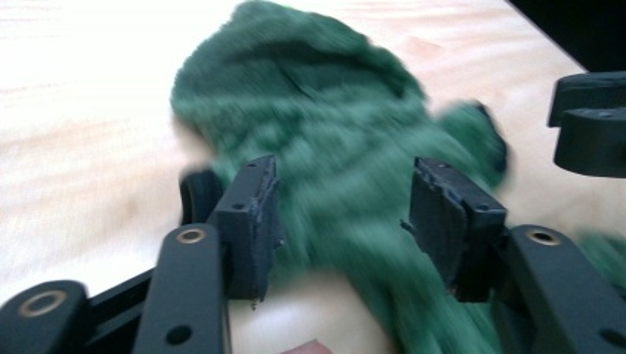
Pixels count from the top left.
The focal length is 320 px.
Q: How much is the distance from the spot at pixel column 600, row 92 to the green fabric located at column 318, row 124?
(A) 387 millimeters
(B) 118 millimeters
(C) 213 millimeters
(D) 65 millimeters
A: (B)
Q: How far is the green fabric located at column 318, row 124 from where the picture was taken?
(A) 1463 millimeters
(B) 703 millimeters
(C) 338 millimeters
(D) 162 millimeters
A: (D)
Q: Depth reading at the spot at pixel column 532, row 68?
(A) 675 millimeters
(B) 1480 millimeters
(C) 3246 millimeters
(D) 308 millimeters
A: (D)
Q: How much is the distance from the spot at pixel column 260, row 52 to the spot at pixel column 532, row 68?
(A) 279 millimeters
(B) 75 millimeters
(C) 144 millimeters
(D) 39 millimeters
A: (A)
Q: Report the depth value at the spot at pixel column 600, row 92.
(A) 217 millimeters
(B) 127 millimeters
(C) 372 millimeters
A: (B)
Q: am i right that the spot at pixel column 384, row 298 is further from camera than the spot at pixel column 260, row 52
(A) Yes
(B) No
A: (B)
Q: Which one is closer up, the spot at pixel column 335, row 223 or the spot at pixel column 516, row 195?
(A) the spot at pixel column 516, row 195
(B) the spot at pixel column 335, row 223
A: (B)
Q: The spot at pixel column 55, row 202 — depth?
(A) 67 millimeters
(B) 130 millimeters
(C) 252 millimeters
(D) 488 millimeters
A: (B)
